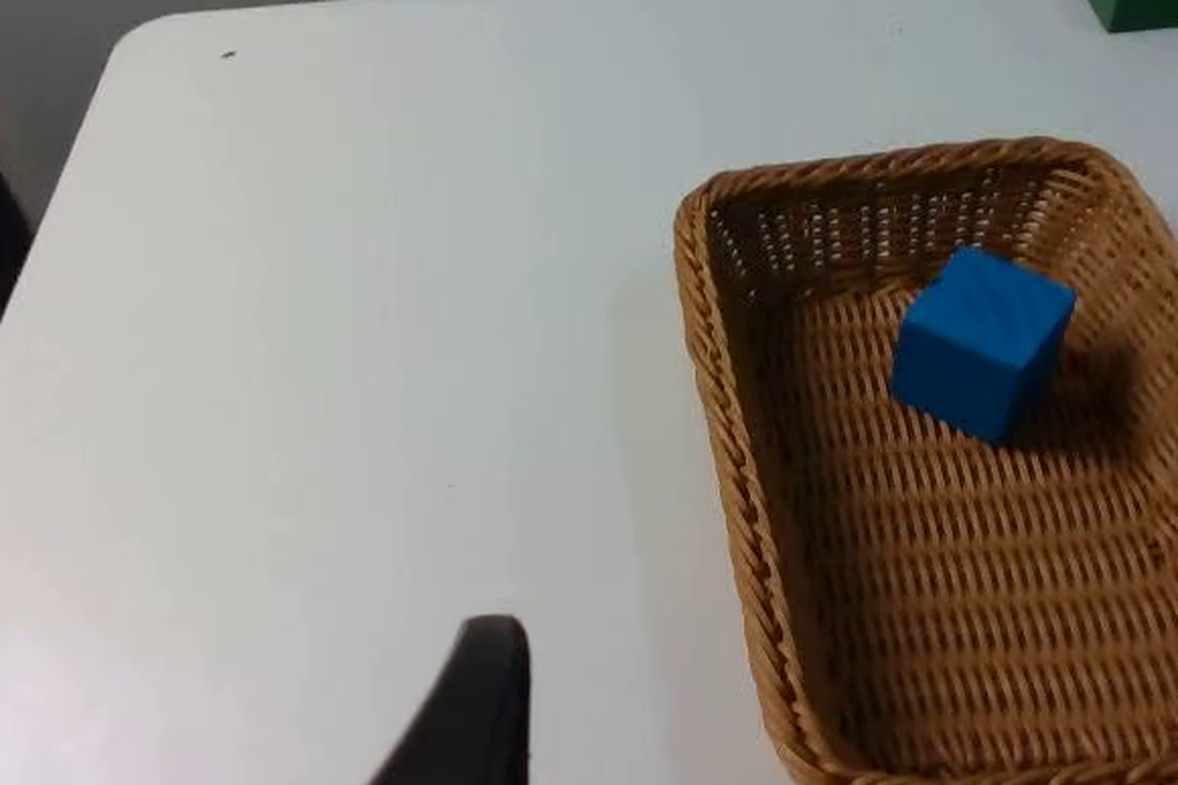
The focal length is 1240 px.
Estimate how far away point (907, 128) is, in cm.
67.7
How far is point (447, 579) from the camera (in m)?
0.512
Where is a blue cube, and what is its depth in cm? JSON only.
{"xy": [976, 343], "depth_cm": 48.4}
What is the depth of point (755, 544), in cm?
43.1
